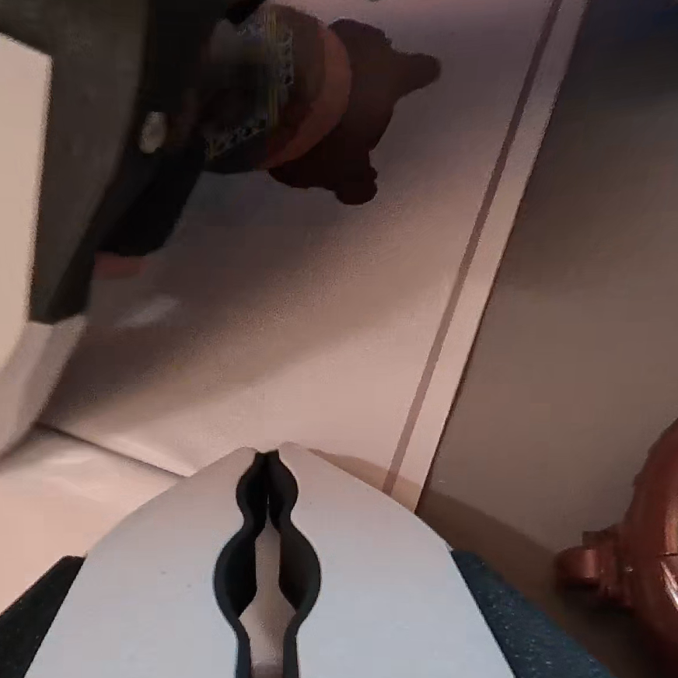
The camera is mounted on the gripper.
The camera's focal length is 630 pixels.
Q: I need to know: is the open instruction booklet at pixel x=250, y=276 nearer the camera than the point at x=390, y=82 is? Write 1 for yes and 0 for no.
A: 1
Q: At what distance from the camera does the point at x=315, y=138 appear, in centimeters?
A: around 19.0 cm
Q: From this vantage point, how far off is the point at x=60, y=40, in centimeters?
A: around 9.6 cm
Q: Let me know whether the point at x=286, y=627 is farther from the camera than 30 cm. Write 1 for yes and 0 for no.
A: 0
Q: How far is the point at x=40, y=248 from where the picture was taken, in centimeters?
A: around 10.5 cm
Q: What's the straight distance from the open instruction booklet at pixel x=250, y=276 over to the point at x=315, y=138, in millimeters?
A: around 45 mm
